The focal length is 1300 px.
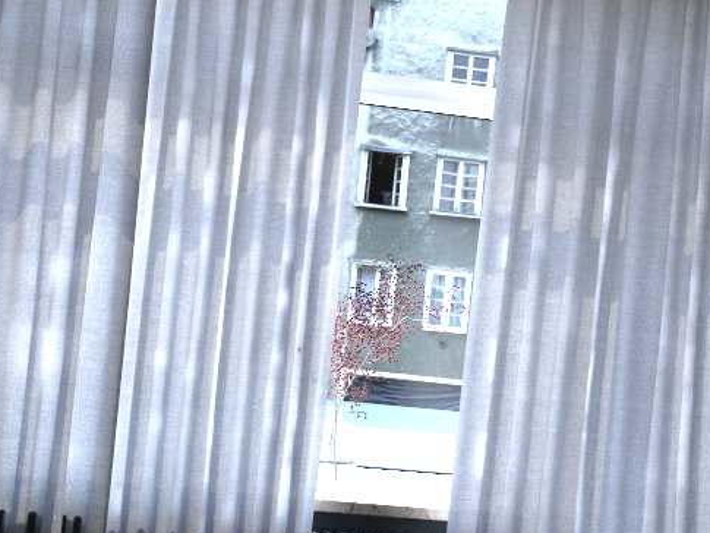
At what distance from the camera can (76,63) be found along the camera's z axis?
3915 mm

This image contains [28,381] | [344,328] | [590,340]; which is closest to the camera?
[28,381]

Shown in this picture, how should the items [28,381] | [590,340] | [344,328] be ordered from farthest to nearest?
1. [344,328]
2. [590,340]
3. [28,381]

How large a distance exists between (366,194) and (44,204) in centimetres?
113

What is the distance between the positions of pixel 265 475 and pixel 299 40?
4.40 ft

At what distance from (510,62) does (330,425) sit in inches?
51.2

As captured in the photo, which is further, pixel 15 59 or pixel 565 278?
pixel 565 278

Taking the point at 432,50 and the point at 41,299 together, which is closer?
the point at 41,299

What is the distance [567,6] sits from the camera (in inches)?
163

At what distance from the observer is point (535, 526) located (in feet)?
13.6

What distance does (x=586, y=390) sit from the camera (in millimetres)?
4151

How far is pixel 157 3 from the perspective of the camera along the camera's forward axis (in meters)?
3.94

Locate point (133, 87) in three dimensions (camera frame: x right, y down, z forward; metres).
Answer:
(-0.67, -0.54, 3.93)

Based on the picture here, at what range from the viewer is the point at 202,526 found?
3.99m

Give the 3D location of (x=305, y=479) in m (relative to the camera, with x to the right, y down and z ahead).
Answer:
(-0.15, 0.66, 4.00)

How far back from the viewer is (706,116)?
14.0 feet

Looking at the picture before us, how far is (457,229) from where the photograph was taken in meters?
4.51

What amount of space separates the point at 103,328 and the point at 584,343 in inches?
59.6

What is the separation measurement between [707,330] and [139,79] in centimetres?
196

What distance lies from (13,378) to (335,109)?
128 centimetres

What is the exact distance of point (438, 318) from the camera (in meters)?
4.22

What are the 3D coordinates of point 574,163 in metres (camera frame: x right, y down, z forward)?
(0.70, -0.33, 4.15)
